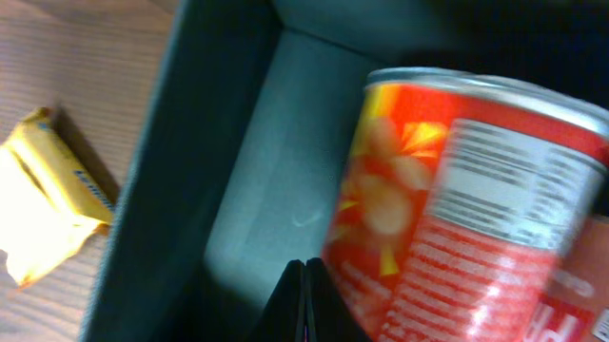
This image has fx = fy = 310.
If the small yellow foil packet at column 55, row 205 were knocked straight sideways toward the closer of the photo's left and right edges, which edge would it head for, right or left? Left
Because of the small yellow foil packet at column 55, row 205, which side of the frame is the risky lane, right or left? Left
